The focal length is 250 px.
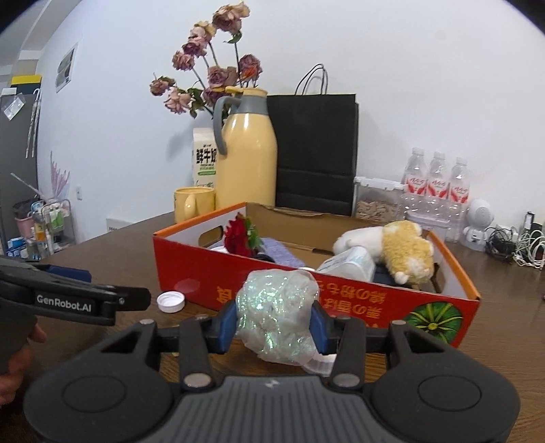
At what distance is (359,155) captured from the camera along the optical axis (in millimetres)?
629

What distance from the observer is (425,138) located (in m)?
0.537

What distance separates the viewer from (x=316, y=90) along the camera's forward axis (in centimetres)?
61.0

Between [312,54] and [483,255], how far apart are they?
71.5cm

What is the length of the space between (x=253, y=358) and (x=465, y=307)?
7.02 inches

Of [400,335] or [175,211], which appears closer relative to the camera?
[400,335]

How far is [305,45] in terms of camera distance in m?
0.568

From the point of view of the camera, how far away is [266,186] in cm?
53.7

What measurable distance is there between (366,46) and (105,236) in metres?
0.818

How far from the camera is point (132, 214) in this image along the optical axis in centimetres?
106.6

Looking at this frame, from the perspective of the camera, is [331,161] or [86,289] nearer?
[86,289]

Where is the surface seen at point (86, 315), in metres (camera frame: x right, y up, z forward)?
(-0.107, -0.039, 0.112)

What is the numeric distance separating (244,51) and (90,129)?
104.8 cm

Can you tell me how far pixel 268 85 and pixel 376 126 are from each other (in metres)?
0.341

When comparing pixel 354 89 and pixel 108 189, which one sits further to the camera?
pixel 108 189

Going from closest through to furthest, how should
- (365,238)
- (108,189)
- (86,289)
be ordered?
(86,289) → (365,238) → (108,189)

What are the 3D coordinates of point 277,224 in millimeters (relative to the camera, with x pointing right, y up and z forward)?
(7, 38, 439)

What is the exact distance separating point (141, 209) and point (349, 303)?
1.086 metres

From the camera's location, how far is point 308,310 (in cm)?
12.6

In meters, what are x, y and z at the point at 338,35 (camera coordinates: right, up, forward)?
(0.186, 0.605, 0.521)

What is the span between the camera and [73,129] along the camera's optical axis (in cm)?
114.6

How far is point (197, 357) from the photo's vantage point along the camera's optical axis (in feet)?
0.220

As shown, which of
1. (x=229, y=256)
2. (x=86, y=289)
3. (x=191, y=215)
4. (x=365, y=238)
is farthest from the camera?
(x=191, y=215)
